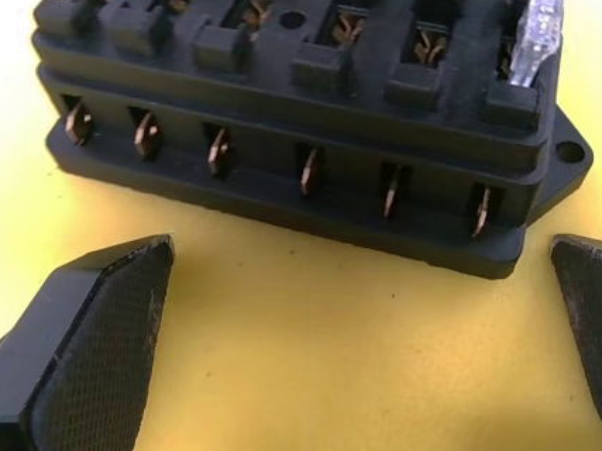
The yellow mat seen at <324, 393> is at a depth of 93 mm.
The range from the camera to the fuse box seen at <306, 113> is 87 mm.
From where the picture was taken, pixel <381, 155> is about 87 mm away.
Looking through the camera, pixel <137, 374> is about 84 mm away.
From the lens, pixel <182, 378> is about 95 mm away.
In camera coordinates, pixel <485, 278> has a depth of 100 mm.
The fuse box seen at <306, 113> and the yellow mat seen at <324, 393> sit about 47 mm from each other.
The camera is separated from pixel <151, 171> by 105 mm.
